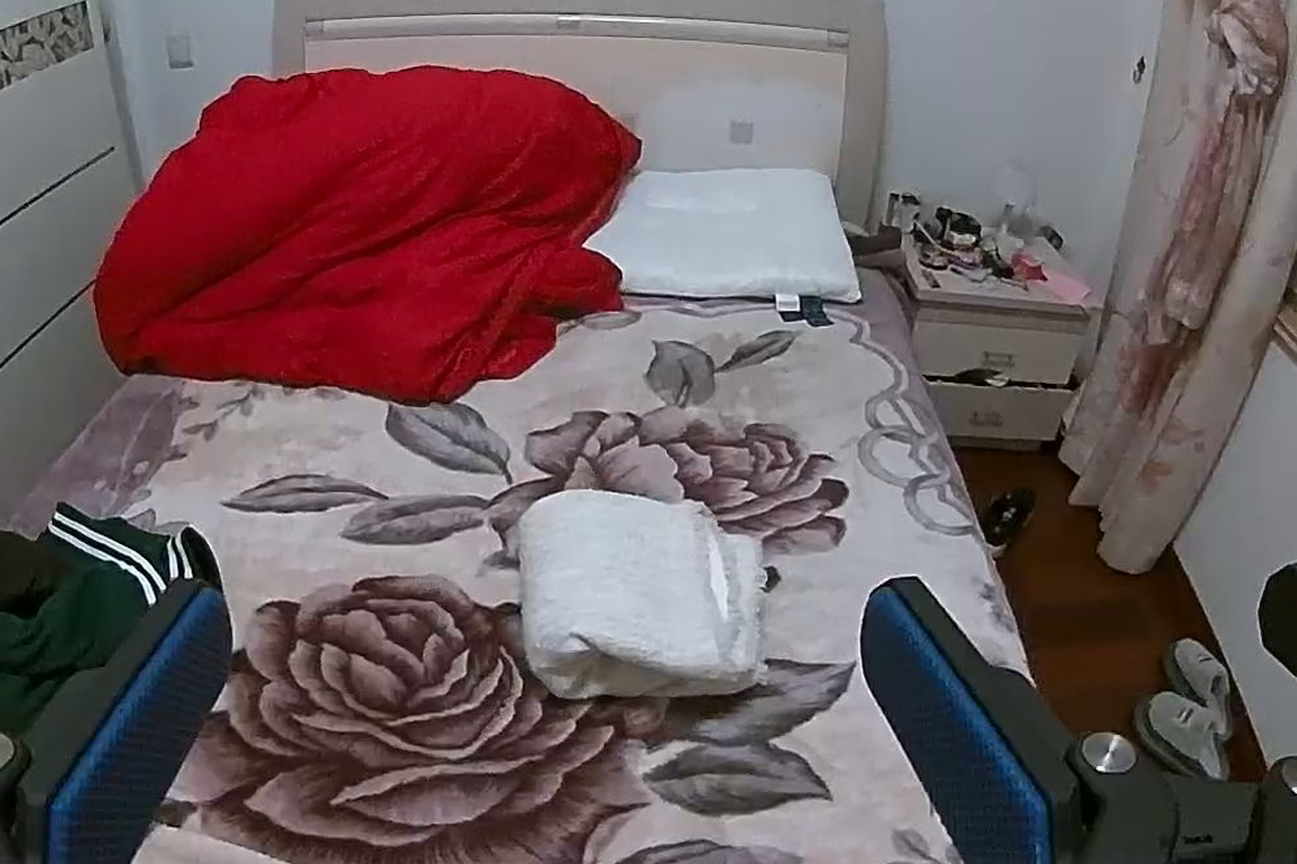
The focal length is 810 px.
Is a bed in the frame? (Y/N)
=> Y.
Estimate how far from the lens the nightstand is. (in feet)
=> 5.3 ft.
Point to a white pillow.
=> 732,231
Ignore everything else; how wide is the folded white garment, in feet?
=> 0.9 ft.
